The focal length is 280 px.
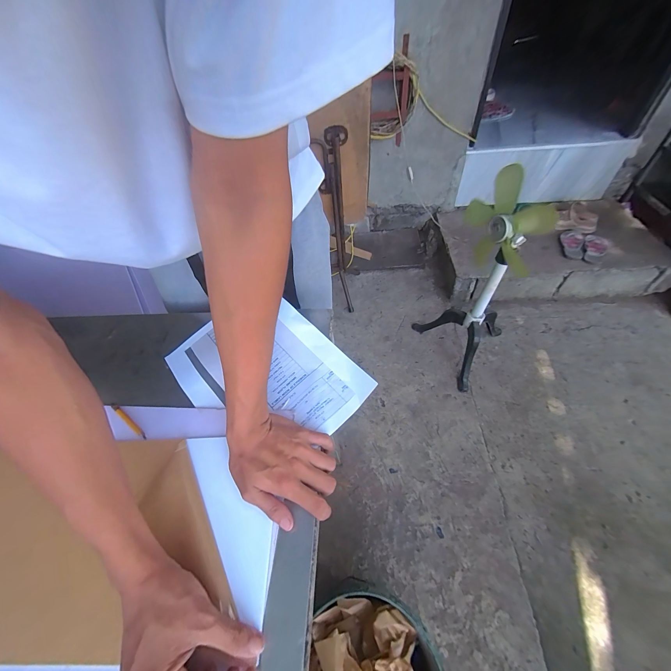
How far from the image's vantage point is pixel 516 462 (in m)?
1.00

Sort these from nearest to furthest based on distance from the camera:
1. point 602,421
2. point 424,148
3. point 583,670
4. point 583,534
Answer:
point 583,670 < point 583,534 < point 602,421 < point 424,148

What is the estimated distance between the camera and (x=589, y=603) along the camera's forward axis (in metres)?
0.77

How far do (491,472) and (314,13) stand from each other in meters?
1.21

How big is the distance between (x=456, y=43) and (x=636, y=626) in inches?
86.46

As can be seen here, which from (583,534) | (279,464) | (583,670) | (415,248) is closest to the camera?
(279,464)

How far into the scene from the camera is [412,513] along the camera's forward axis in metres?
0.94

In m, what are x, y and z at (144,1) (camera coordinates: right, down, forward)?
(-0.091, -0.160, 0.135)

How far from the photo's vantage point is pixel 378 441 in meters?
1.10

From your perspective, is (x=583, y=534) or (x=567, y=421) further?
(x=567, y=421)

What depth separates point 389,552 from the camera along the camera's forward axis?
2.893ft

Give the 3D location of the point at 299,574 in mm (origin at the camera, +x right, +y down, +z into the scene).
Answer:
(-37, 242, 285)

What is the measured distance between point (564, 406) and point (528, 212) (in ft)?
2.48

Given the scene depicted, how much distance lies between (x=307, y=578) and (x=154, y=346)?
0.42m

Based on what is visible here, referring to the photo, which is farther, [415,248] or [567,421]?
[415,248]

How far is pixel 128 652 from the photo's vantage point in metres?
0.22

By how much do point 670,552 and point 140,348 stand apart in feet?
4.86

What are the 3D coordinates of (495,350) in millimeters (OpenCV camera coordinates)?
(750, 69, 1320)

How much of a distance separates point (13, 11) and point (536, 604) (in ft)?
4.26

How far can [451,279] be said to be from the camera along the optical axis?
1.52 m

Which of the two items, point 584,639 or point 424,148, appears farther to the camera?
point 424,148

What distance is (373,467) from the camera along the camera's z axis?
1051 millimetres

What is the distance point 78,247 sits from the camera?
0.726 feet
